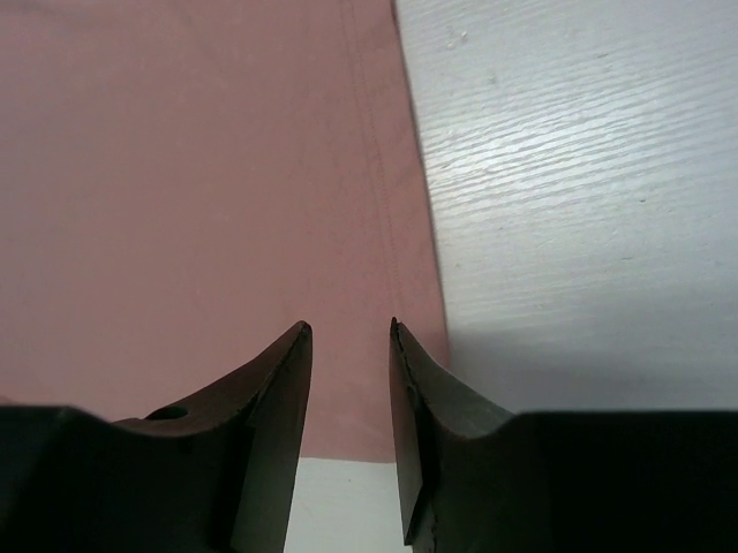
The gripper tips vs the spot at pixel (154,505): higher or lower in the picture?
higher
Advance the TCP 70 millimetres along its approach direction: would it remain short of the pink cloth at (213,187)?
yep
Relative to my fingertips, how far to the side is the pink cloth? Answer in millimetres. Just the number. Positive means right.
-83
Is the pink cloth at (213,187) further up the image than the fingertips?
yep
